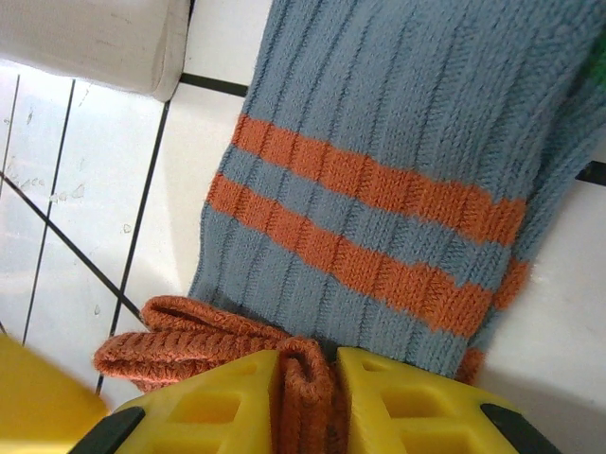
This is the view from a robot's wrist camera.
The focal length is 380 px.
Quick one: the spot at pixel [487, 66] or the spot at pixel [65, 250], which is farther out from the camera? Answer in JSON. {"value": "spot at pixel [65, 250]"}
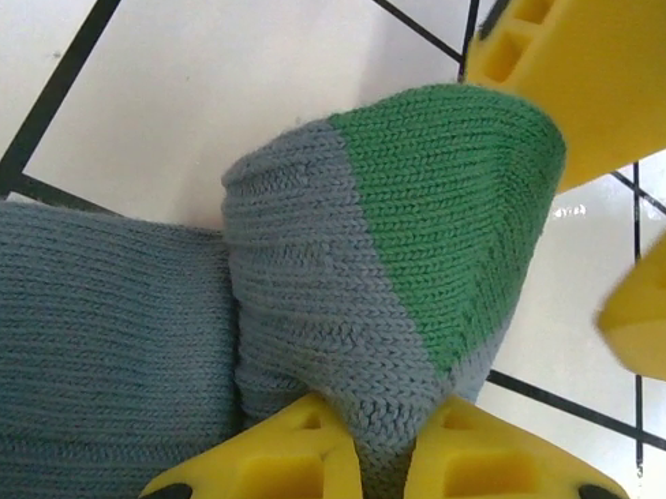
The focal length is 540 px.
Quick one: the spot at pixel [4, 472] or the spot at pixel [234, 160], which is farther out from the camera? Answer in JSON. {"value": "spot at pixel [234, 160]"}
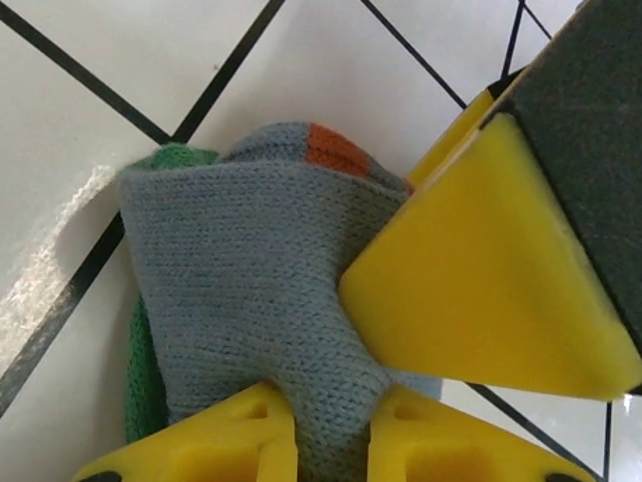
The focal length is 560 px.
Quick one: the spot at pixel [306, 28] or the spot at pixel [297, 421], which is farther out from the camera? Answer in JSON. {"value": "spot at pixel [306, 28]"}
